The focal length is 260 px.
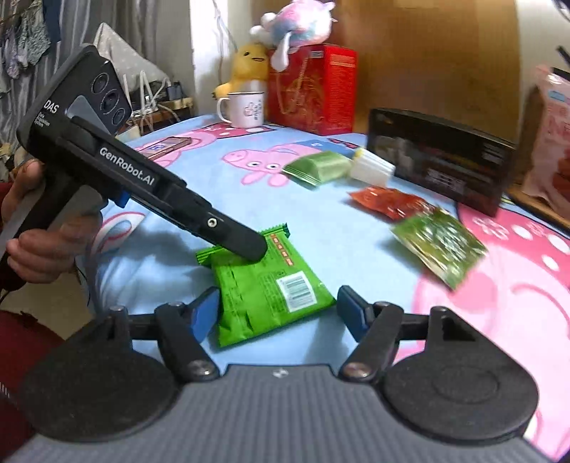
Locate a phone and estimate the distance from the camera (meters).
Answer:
(165, 146), 0.486 meters

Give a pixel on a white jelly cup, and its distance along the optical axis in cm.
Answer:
(372, 167), 27.5 cm

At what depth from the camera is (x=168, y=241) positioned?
0.730 ft

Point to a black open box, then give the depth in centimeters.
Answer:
(438, 160), 26.7 centimeters

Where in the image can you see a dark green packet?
[440, 244]

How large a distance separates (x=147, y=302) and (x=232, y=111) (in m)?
0.528

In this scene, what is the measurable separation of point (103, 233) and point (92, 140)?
17.0 cm

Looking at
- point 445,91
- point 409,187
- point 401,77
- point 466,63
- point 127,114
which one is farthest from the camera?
point 401,77

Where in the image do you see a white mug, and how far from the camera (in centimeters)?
(244, 108), 56.6 centimeters

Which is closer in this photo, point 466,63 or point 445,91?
point 466,63

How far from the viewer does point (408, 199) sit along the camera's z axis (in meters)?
0.243

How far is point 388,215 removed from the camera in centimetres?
23.0

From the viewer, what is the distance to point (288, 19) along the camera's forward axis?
439mm

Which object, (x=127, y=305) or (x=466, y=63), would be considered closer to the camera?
(x=127, y=305)

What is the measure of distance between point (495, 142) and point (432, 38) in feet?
1.043

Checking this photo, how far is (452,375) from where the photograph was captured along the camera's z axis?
0.045 meters

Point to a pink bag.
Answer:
[552,139]

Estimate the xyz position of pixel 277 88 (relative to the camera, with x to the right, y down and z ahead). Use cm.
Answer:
(-0.1, -33.7, 57.9)

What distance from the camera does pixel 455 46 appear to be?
322mm

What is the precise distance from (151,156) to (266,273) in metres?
0.392

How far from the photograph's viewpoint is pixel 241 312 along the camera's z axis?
13.9cm

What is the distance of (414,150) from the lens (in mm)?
289

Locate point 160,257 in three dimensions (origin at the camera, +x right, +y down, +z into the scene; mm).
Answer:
(-96, 24, 203)
